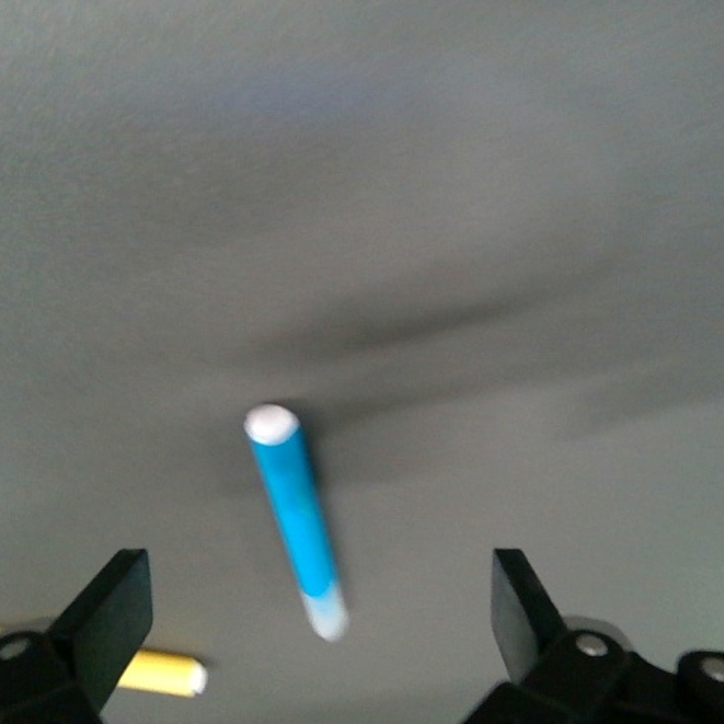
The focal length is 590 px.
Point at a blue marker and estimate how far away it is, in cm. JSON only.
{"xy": [275, 433], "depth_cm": 18.5}
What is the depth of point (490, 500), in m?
0.22
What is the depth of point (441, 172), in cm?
14.6
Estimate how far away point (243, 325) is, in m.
0.17
